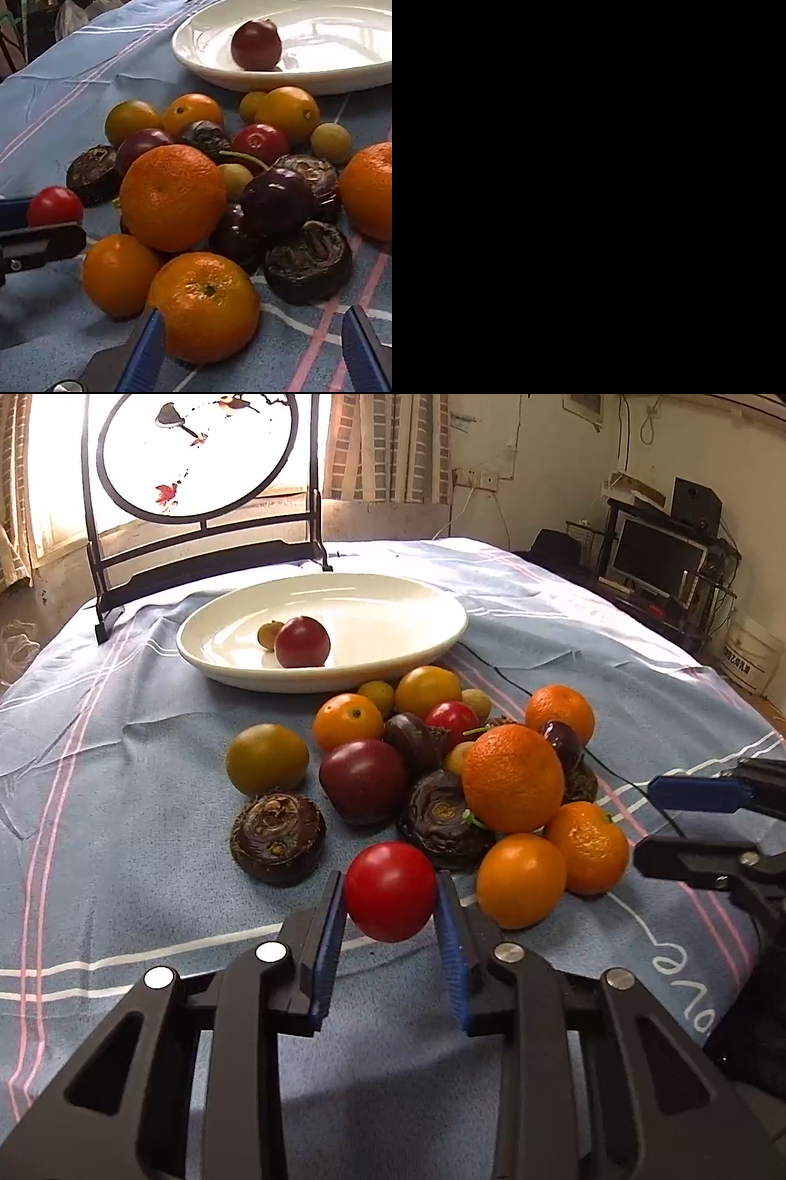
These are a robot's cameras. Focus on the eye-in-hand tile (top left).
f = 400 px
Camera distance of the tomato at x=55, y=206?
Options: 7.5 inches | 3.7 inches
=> 7.5 inches
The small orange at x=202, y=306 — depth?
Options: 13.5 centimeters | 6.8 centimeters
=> 13.5 centimeters
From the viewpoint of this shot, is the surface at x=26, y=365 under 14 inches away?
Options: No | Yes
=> Yes
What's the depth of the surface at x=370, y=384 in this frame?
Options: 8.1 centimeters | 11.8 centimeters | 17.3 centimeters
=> 8.1 centimeters
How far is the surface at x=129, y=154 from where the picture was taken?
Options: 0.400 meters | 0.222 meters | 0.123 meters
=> 0.222 meters
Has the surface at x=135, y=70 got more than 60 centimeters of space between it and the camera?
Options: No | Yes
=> No
